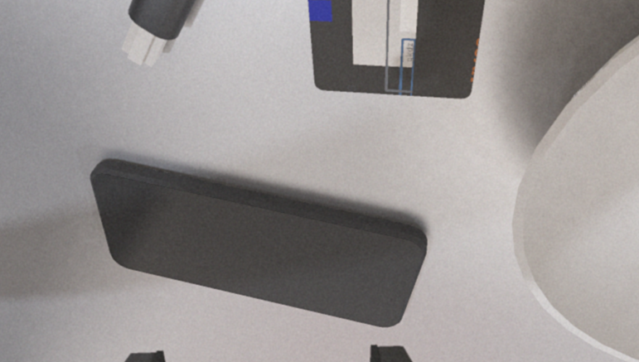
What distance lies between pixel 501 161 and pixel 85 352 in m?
0.33

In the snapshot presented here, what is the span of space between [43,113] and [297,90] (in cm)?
11.4

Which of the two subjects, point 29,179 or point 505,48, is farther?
point 29,179

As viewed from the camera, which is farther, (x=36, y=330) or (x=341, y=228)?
(x=36, y=330)

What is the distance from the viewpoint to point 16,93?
0.759 ft

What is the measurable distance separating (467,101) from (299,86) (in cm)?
5.9

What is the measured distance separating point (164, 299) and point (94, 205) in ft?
0.25

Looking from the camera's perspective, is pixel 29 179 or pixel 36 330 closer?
pixel 29 179

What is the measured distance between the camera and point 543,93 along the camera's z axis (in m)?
0.18

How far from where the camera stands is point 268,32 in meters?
0.19

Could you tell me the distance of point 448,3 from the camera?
6.61 inches

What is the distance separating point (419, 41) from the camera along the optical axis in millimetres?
178

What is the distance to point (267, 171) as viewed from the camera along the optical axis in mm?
234

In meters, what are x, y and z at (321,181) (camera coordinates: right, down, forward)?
(0.001, 0.000, 0.231)

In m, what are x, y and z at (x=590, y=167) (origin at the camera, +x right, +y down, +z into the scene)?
(0.089, -0.004, 0.184)

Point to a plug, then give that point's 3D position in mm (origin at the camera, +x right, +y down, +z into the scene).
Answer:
[159,13], at (-51, -53, 177)

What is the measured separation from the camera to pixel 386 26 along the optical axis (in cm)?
17.7

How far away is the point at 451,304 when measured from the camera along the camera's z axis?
27.2 centimetres

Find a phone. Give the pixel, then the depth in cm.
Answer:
[258, 243], 25.5 cm
